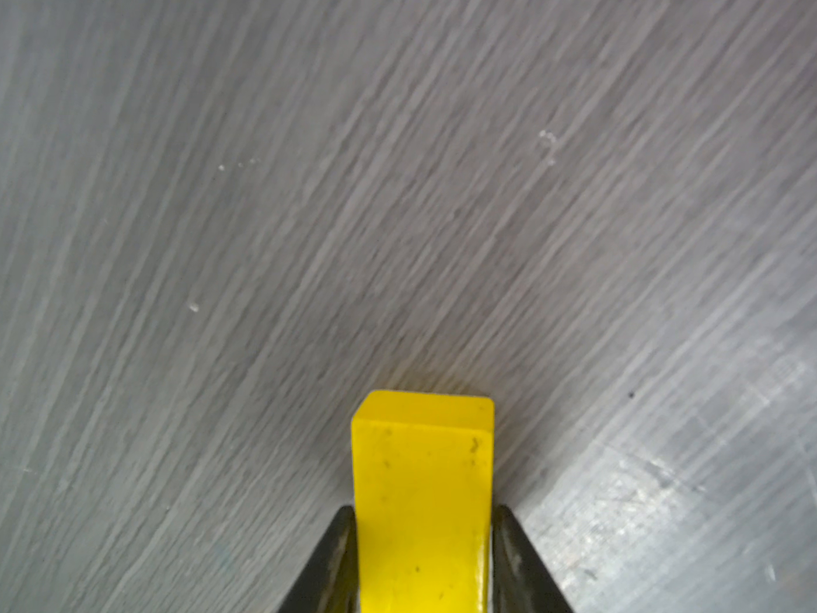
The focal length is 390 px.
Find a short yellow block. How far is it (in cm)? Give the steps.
Position in the image: (422, 439)
Endpoints: (356, 519), (489, 519)
Size in the image = 489 - 356 = 133 px
True size ≈ 2.9 cm
Distance from the camera = focal length × true size / size in the image = 390 × 2.9 / 133 = 8.5 cm
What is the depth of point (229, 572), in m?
0.120
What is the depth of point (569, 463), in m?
0.094
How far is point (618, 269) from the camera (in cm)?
8.3
